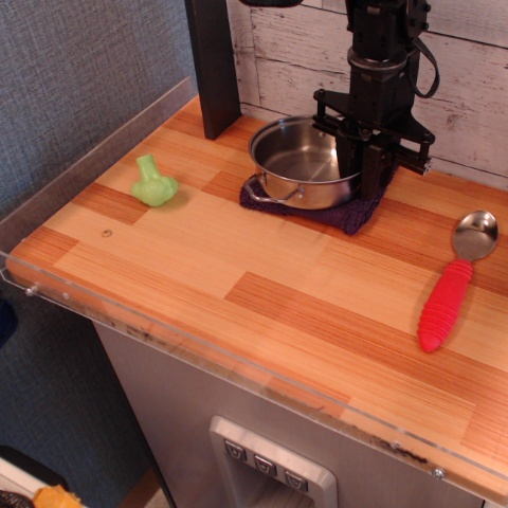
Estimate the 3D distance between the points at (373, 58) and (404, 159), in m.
0.07
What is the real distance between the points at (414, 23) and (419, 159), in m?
0.09
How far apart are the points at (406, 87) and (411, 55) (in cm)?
2.3
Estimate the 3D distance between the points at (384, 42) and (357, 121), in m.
0.06
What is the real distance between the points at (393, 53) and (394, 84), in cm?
2.6
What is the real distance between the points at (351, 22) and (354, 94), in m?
0.05
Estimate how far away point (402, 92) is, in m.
0.45
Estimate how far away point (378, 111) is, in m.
0.44
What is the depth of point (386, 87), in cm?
43.3
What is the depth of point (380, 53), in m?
0.42
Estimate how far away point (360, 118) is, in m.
0.46
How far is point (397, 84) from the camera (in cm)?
44.3
